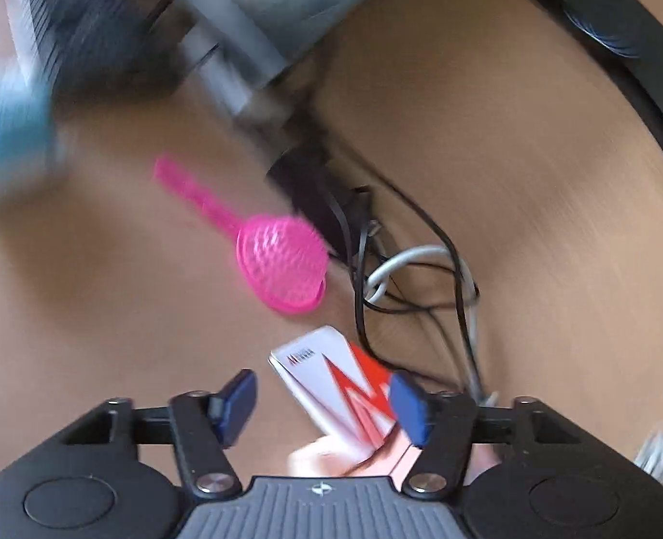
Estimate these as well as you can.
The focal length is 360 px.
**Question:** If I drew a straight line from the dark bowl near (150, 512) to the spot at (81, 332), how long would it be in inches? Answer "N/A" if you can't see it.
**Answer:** N/A

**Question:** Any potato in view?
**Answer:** no

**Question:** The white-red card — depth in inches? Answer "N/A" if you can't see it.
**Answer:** ~8.0 inches

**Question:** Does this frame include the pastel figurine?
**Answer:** no

